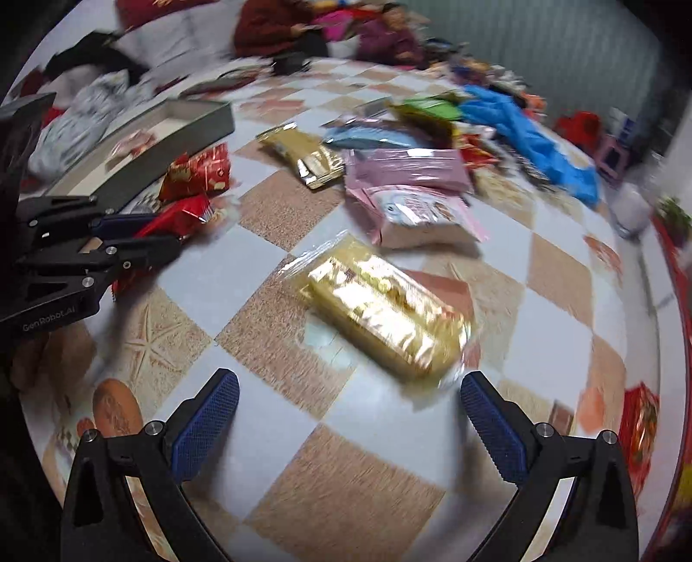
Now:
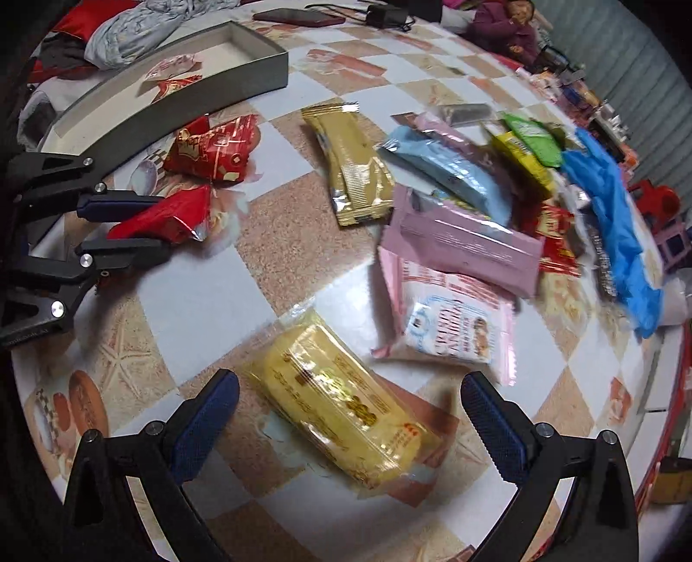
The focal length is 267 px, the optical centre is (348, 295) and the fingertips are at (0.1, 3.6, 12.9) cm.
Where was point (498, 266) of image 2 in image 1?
[433, 173]
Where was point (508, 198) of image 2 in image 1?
[425, 143]
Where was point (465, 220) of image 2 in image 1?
[396, 153]
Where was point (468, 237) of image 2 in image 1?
[402, 161]
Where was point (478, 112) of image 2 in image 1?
[383, 103]
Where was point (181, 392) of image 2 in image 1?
[218, 341]
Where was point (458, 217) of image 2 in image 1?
[391, 153]
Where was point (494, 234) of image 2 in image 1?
[421, 155]
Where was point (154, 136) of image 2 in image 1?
[137, 190]
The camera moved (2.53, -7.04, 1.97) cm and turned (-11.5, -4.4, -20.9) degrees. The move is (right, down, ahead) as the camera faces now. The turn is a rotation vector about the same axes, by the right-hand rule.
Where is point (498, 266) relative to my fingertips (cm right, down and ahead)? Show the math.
Same point in image 1: (433, 173)
Lens distortion: too large to triangulate
Depth ~ 11.8 cm
Right of the camera ~ 7.5 cm
Down from the camera ~ -1.4 cm
From the fingertips = (right, down, depth) - fingertips = (7.5, -1.4, 11.8) - (0.1, 3.6, 12.9) = (7.4, -5.0, -1.1) cm
Would closing now pinch that exact spot? no
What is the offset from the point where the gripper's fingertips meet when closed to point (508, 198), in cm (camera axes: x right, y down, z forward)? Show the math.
Same point in image 1: (425, 143)
Lens distortion: too large to triangulate
Depth ~ 14.8 cm
Right of the camera ~ 10.8 cm
Down from the camera ~ -6.5 cm
From the fingertips = (right, down, depth) - fingertips = (10.8, -6.5, 14.8) - (0.1, 3.6, 12.9) = (10.7, -10.1, 1.9) cm
Would closing now pinch that exact spot? no
